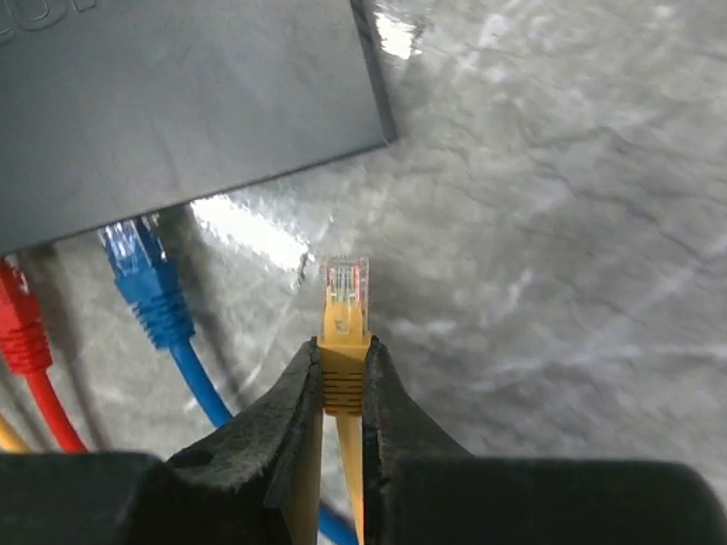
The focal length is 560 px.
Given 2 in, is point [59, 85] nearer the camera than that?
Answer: nope
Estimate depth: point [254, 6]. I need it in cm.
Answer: 11.4
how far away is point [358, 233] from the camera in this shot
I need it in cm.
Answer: 14.8
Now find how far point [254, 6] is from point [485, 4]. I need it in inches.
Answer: 2.1
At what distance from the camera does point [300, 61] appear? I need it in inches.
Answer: 4.5
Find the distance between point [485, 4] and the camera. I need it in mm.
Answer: 129
